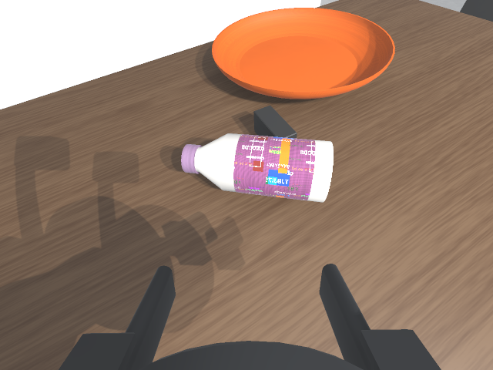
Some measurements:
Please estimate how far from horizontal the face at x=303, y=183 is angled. 64°.
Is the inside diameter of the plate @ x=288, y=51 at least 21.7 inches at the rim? No.
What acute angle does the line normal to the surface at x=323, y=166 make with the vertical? 30°.
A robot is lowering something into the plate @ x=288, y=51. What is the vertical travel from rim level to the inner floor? 1.3 inches.
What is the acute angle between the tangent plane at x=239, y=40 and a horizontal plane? 32°.
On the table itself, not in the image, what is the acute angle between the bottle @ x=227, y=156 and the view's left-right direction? 10°.
